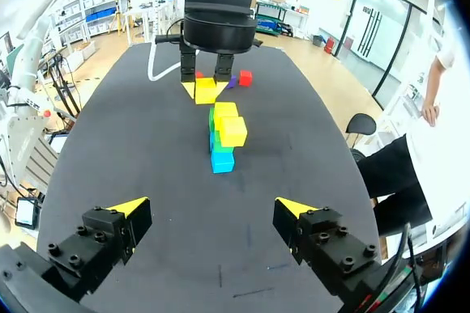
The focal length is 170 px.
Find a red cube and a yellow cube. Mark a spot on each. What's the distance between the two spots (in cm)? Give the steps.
Red cube: at (246, 75), depth ≈ 41.6 cm
Yellow cube: at (233, 130), depth ≈ 21.7 cm
Gap in the image plane ≈ 16.4 cm
Depth gap = 41.6 - 21.7 = 19.9 cm
Total distance = √(gap in the image plane² + depth gap²) = √(16.4² + 19.9²) = 25.8 cm
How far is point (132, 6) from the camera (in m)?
2.242
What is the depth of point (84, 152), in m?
0.269
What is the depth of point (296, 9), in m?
2.988
